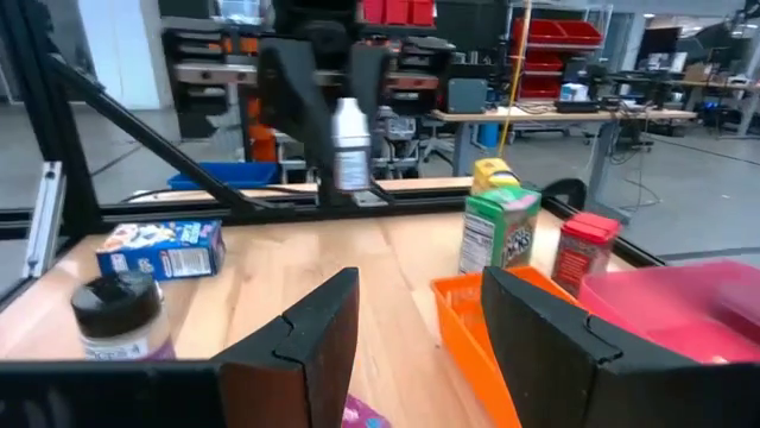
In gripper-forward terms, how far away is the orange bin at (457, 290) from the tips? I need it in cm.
The orange bin at (457, 290) is 21.4 cm ahead.

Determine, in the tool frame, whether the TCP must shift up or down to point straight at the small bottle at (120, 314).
Go down.

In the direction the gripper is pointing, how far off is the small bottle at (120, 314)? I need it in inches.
About 3.6 in.

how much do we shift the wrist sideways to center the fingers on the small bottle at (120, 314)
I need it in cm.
16.4 cm to the left or so.

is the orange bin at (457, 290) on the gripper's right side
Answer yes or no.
yes

